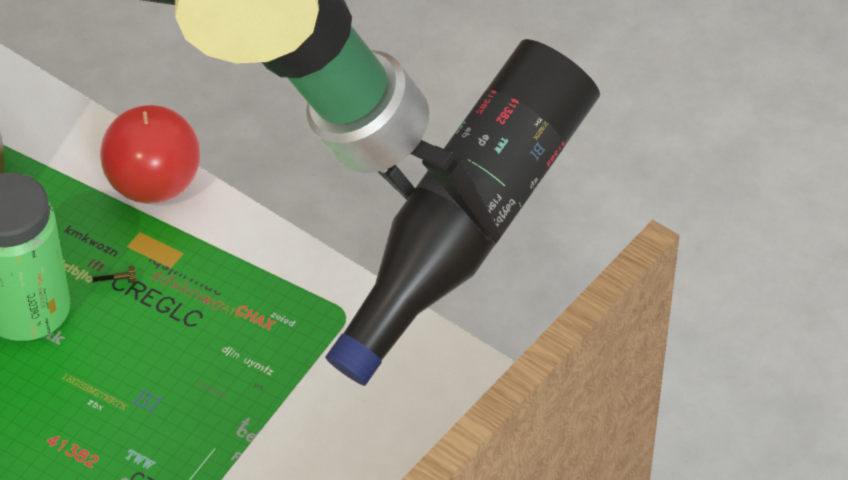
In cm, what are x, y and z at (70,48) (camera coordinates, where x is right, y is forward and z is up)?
(-39.5, 269.4, 21.4)

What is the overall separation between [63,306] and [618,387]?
399mm

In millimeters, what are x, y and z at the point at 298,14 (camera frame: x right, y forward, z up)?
(-65, 1240, 116)

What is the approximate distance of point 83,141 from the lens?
5.808ft

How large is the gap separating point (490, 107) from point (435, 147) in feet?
0.337

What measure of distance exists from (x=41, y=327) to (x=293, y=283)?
17.7cm

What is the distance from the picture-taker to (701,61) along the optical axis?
105.45 inches

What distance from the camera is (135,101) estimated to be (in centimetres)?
264.1

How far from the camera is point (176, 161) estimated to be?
168.9cm

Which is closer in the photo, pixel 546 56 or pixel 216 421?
pixel 546 56

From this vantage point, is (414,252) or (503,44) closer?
(414,252)

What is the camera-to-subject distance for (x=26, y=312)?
162.0cm

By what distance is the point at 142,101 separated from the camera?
264.1 cm

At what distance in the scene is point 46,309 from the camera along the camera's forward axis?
162.8cm

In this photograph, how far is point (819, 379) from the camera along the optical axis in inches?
94.22

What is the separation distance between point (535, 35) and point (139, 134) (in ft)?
3.546

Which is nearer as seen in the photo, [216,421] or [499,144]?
[499,144]
